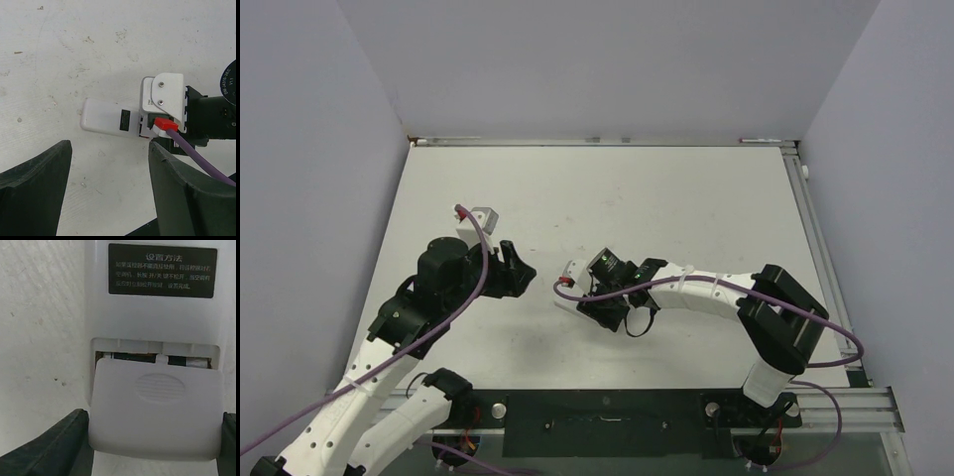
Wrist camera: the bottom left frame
**Question:** Set the gripper width for the dark label seen at (163, 270): how wide is it?
**Answer:** 0.7 inches

**Question:** length the dark label seen at (163, 270) please
**Answer:** 1.5 inches

